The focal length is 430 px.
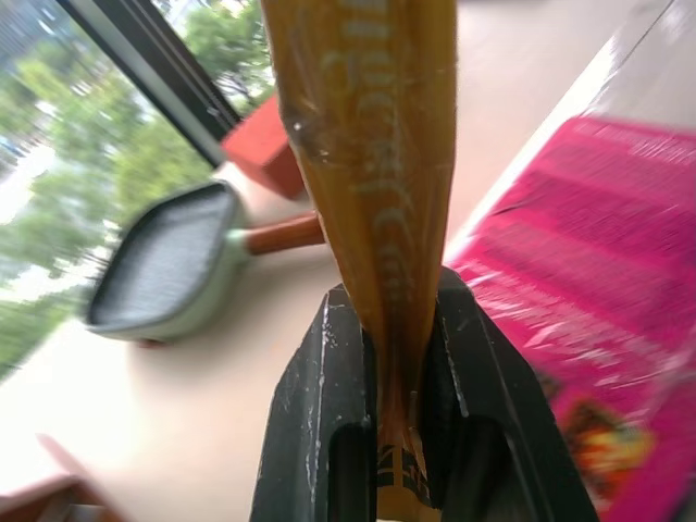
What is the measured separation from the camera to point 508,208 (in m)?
0.277

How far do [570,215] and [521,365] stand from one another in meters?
0.222

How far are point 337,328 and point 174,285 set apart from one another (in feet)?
1.284

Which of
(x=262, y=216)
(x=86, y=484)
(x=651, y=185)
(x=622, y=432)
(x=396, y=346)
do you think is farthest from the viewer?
(x=262, y=216)

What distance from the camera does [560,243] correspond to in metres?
0.242

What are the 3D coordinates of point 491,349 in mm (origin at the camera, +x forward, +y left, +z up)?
(63, -21, -13)

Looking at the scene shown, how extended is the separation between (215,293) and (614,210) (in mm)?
311

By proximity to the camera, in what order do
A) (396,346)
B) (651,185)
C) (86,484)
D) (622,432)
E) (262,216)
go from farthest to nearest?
1. (262,216)
2. (86,484)
3. (651,185)
4. (622,432)
5. (396,346)

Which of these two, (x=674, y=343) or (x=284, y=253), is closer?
(x=674, y=343)

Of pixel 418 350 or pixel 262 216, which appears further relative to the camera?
pixel 262 216

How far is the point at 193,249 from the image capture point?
0.444 meters

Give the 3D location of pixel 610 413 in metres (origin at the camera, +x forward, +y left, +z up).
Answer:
(0.178, -0.110, -0.064)

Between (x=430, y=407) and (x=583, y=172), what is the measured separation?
254 mm

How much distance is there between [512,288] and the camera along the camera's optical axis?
0.775ft

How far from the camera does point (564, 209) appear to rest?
10.05 inches

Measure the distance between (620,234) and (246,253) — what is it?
0.293 metres

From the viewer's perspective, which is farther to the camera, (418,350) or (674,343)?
(674,343)

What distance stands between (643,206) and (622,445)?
0.134m

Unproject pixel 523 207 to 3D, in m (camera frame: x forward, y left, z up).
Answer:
(0.272, -0.112, 0.035)

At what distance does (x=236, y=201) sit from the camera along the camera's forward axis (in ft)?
1.410

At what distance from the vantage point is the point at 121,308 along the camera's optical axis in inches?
17.17

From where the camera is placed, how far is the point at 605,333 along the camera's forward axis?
0.654 ft

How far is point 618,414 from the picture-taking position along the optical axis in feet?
0.578
